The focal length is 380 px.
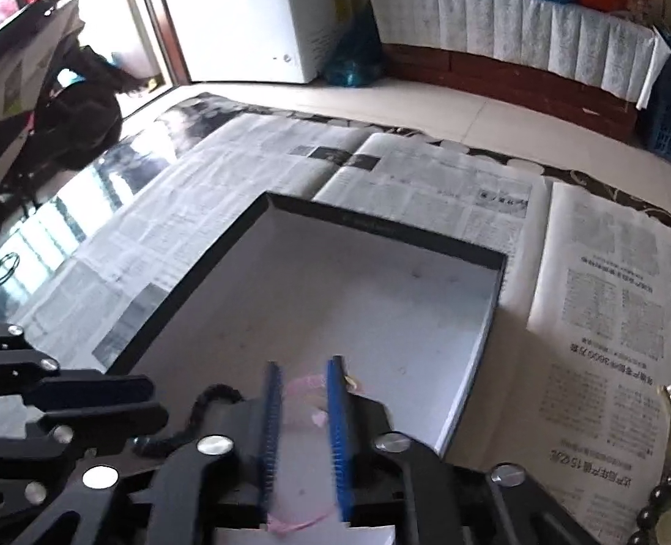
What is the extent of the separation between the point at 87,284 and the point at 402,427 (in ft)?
0.916

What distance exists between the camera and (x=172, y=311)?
21.0cm

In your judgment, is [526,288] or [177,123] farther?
[177,123]

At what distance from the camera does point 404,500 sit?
2.50 inches

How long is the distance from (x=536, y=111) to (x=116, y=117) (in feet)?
5.578

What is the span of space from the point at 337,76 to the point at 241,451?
5.669 ft

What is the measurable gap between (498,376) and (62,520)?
0.206m

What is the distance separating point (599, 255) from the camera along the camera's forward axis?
23.8 cm

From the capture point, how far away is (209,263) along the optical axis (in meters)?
0.229

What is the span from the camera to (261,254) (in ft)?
0.863

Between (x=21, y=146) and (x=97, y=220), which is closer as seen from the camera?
(x=97, y=220)

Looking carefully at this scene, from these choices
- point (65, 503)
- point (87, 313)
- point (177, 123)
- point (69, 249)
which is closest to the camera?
point (65, 503)

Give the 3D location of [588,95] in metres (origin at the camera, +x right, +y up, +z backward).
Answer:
(0.977, 0.672, -1.078)

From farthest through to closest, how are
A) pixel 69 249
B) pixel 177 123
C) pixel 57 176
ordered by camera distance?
1. pixel 57 176
2. pixel 177 123
3. pixel 69 249

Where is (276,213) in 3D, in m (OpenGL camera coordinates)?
(-0.042, 0.043, -0.265)

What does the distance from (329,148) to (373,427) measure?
0.321m

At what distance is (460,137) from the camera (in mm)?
1175

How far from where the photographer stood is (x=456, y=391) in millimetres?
190

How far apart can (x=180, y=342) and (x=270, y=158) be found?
219 mm

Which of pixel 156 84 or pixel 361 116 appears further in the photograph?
pixel 156 84

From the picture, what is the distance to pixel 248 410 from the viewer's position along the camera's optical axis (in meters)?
0.090

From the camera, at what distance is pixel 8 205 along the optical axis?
0.958 metres

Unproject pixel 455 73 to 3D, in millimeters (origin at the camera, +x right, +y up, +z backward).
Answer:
(516, 834, -1370)
